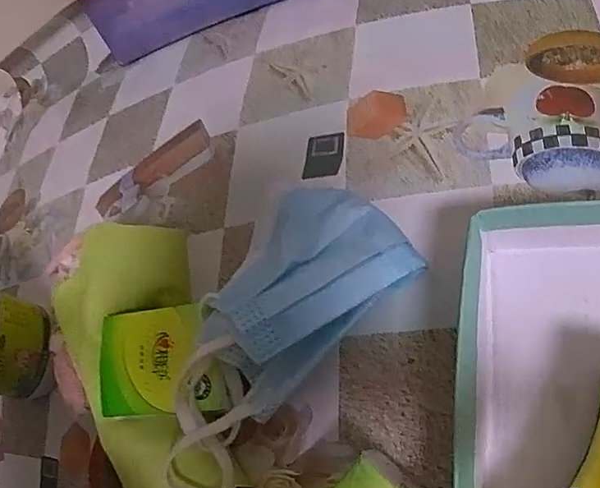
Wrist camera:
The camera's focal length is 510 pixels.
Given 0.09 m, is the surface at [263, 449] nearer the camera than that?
No

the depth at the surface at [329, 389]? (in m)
0.195 m

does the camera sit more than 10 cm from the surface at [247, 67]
Yes

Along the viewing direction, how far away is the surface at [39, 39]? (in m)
0.422 m

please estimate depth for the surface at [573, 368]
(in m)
0.153 m

